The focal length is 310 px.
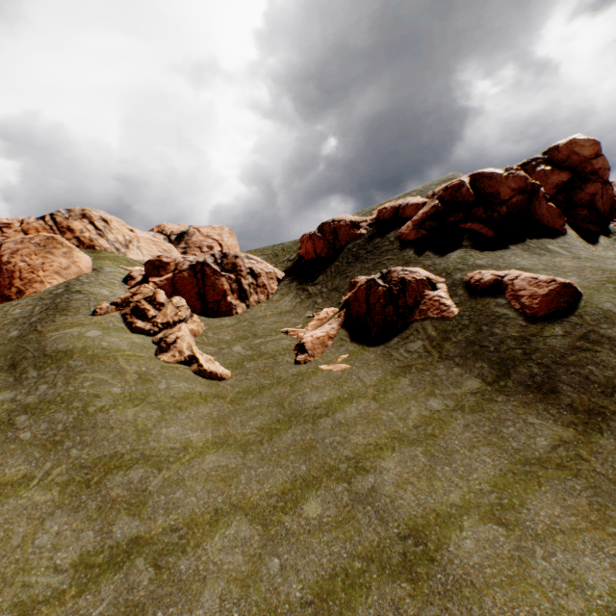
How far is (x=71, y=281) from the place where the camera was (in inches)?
1021

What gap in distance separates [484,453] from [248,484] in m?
8.22

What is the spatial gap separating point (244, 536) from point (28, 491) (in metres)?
7.66

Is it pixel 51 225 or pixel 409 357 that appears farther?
pixel 51 225

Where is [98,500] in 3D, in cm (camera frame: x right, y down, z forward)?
(-703, 645, 1034)

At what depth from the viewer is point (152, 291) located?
2223 centimetres

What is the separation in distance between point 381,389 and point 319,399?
2995 mm

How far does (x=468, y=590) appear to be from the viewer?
7.10 meters

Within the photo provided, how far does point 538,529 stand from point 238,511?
860 cm

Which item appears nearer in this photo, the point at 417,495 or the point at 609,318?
the point at 417,495

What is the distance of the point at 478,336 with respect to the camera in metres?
15.0

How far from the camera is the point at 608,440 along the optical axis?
9.84m

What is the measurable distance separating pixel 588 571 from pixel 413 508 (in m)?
3.96

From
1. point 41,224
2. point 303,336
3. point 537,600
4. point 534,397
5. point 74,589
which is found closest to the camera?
point 537,600

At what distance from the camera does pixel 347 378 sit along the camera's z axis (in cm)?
1582

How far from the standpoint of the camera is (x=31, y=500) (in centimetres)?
1013

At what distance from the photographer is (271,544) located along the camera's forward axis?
8.95m

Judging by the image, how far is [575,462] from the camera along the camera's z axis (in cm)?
959

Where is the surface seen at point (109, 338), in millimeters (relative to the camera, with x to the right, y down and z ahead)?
(-11464, 1749, 17766)

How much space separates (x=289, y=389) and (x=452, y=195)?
1967 centimetres

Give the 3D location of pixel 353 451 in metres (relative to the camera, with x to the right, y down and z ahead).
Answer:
(1.70, 5.35, 11.46)

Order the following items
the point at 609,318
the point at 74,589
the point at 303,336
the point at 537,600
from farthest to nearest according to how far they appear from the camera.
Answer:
the point at 303,336, the point at 609,318, the point at 74,589, the point at 537,600

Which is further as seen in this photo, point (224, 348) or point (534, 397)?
point (224, 348)
